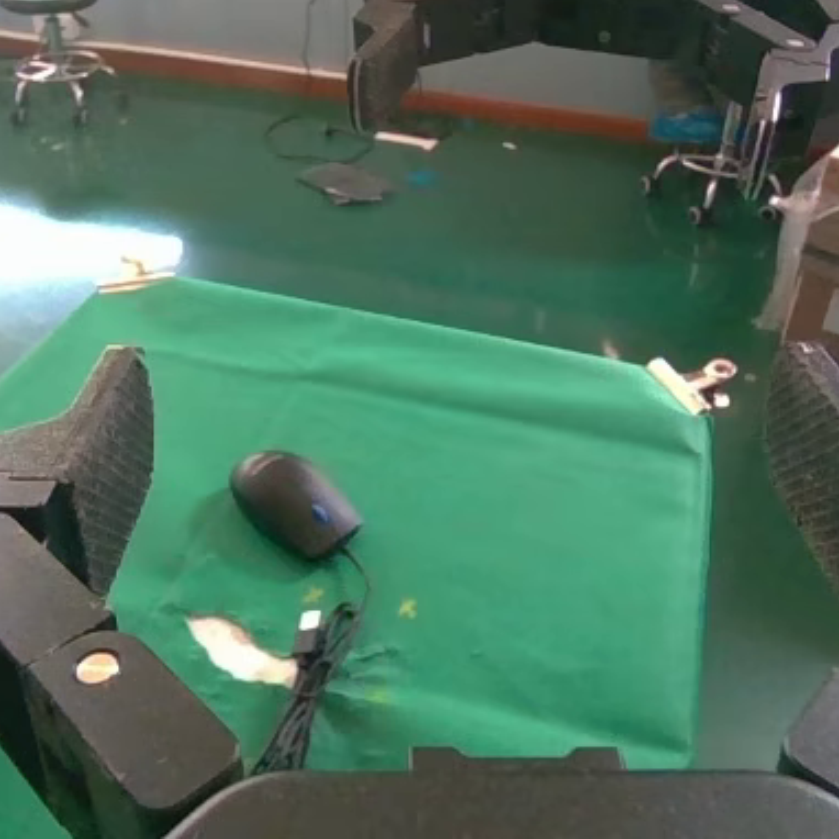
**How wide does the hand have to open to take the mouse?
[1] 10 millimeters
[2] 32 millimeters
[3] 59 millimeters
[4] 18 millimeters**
[3] 59 millimeters

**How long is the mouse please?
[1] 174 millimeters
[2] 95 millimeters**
[2] 95 millimeters

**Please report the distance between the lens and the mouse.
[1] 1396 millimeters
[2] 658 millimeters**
[2] 658 millimeters

